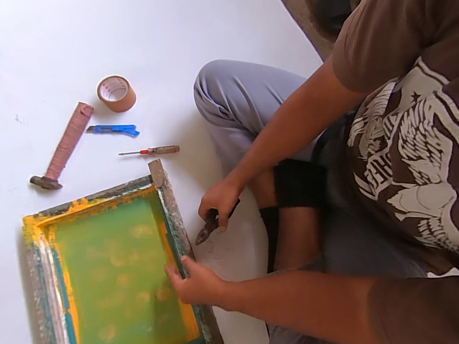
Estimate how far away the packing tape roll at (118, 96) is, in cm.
67.5
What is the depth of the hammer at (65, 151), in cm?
64.4
